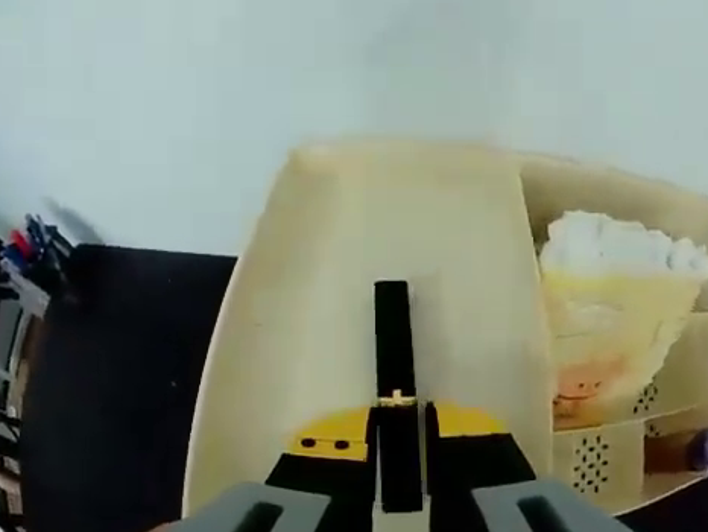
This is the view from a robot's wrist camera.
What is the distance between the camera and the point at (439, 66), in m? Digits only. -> 0.218
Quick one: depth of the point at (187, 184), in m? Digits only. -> 0.343
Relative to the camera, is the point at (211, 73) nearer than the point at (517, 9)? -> no
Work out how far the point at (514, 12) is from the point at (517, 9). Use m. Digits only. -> 0.004
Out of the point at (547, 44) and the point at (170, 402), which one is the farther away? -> point at (170, 402)
